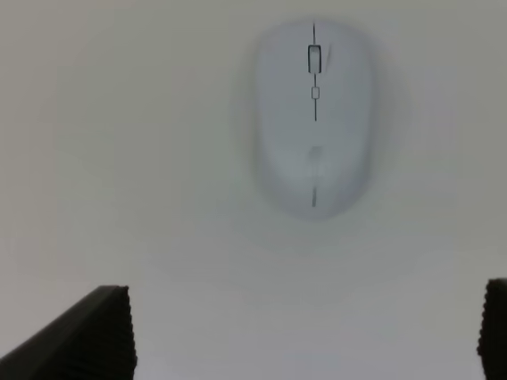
The mouse — how long is it?
A: 8 in
B: 4 in
-> B
What is the depth value of the mouse?
A: 19 in
B: 11 in
C: 33 in
-> B
Tell me if the mouse is wider than 2 in.
A: No
B: Yes
-> B
